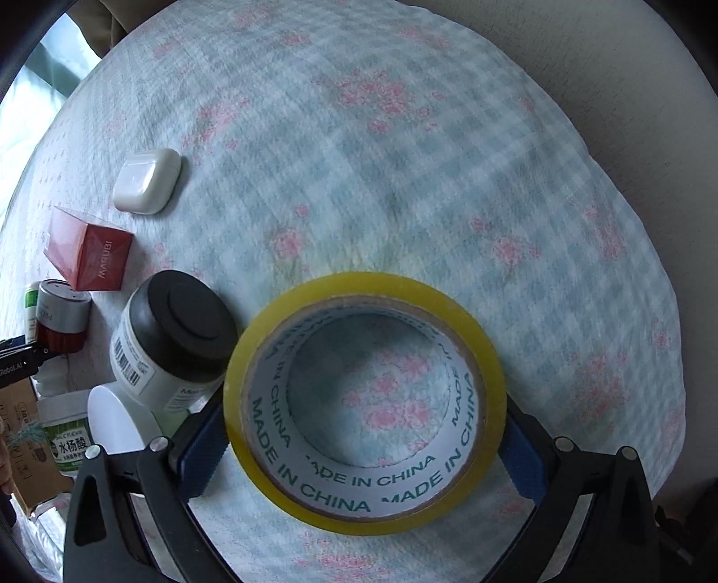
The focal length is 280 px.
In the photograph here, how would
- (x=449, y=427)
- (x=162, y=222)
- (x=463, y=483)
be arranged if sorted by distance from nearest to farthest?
(x=463, y=483)
(x=449, y=427)
(x=162, y=222)

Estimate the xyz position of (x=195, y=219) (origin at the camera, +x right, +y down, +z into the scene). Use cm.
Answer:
(-8.7, -4.7, 12.3)

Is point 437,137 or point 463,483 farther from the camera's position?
point 437,137

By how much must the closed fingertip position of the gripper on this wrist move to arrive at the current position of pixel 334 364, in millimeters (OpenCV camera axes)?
(-12, -12, -13)

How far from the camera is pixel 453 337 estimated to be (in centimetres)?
8.2

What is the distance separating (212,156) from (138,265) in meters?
0.079

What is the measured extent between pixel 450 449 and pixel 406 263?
7.8 cm

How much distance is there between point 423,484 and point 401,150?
0.476 feet

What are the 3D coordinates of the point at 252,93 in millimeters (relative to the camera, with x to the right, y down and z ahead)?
(-64, -128, 119)

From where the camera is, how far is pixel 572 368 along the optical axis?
10.9 centimetres

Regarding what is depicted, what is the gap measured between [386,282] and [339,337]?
0.137 ft

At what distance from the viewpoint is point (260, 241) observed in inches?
4.70

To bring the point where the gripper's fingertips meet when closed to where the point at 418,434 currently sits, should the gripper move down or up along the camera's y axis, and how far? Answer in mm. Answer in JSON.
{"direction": "down", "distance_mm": 20}

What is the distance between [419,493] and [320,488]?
0.129 ft

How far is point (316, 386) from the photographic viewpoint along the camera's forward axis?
116mm

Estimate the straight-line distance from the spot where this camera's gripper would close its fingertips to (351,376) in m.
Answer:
0.016

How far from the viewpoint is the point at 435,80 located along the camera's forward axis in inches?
4.46

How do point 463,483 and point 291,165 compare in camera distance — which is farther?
point 291,165

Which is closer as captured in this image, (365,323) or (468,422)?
(468,422)

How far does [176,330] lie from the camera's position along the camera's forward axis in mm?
87

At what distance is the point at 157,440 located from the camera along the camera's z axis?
63 millimetres

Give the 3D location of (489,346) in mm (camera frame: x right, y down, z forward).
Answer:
(42, 13, 81)

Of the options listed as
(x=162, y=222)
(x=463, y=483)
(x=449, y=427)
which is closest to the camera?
(x=463, y=483)

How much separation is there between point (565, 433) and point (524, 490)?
2.96 inches

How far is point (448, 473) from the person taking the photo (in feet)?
0.273

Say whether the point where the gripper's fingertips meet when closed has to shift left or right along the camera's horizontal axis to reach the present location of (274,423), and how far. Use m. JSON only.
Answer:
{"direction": "left", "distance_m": 0.036}

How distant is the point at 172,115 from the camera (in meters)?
0.124
